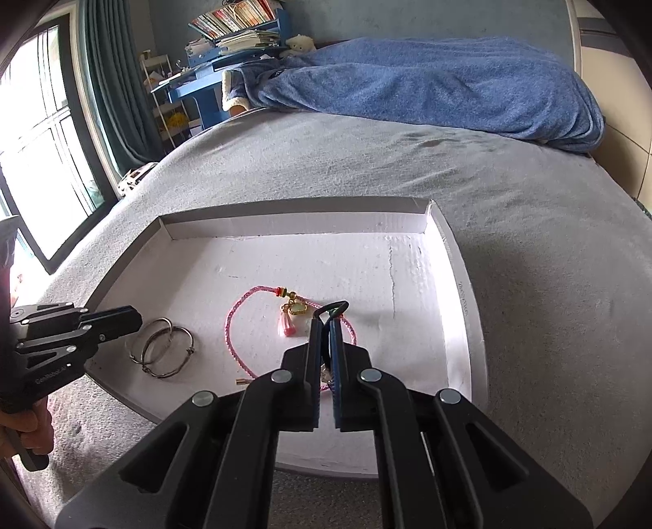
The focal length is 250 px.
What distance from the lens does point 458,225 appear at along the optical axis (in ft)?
0.74

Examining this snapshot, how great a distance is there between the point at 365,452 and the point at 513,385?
0.321 feet

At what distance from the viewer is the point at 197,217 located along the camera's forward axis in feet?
0.78

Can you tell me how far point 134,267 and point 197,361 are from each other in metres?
0.15

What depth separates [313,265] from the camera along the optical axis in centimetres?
19.9

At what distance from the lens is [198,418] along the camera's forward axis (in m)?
0.06

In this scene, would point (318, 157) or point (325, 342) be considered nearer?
point (325, 342)

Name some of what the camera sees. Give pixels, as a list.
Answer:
- pink cord bracelet (229,321)
- black cord necklace (334,307)

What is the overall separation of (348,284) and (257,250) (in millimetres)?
94

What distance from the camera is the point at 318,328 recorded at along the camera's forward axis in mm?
112

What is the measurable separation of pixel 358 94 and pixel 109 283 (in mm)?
805

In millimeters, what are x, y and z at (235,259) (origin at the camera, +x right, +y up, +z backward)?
(-80, 8, -221)

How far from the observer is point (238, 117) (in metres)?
0.67

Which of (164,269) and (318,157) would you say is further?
(318,157)

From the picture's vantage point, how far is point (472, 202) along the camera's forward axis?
0.829ft

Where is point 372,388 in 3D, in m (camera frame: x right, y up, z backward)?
(0.015, -0.038, -0.071)

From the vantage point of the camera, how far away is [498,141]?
435 mm

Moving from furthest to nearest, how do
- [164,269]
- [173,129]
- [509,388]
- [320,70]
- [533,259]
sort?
[173,129]
[320,70]
[164,269]
[533,259]
[509,388]
